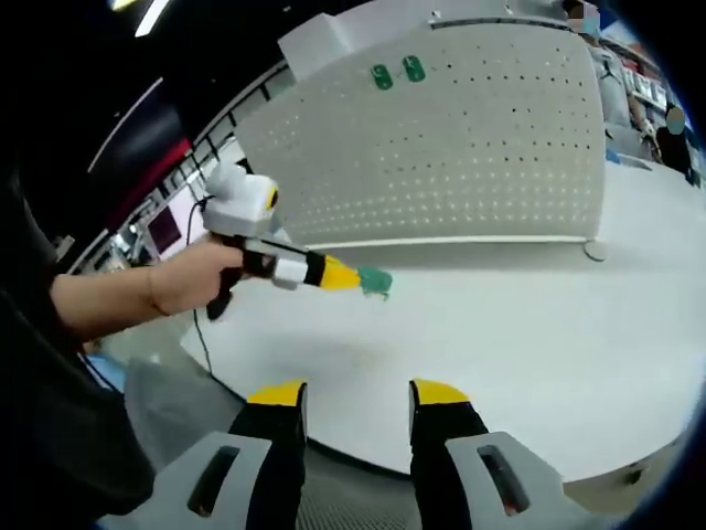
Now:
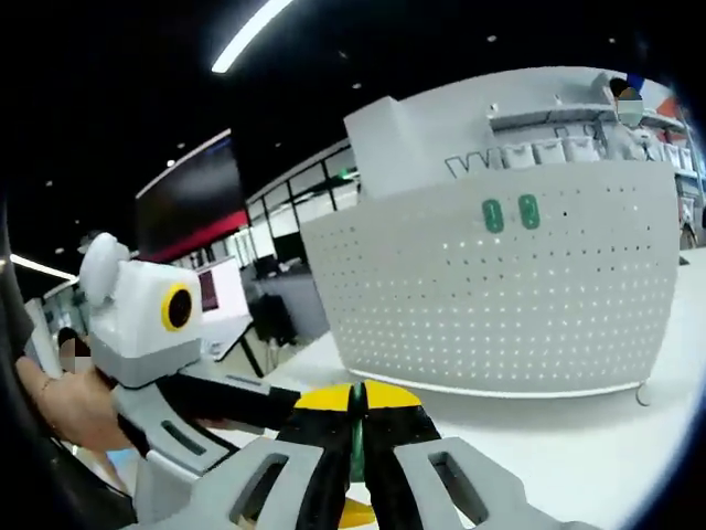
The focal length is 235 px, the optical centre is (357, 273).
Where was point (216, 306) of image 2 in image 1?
[179, 236]
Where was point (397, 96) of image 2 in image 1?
[332, 12]
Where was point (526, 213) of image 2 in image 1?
[411, 69]
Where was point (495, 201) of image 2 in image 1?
[383, 65]
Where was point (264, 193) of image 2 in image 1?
[208, 131]
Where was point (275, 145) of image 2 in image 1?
[211, 80]
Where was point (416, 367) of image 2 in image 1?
[351, 225]
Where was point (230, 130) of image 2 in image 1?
[162, 79]
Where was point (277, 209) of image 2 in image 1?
[224, 143]
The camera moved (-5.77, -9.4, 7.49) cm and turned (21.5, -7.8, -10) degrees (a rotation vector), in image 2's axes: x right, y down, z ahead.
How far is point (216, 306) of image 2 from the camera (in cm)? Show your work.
Same point in image 1: (179, 236)
Lens distortion: too large to triangulate
Depth by eye ≈ 78.5 cm
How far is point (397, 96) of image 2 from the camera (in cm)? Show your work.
Same point in image 1: (332, 12)
Lens distortion: too large to triangulate
Depth by eye ≈ 231.2 cm
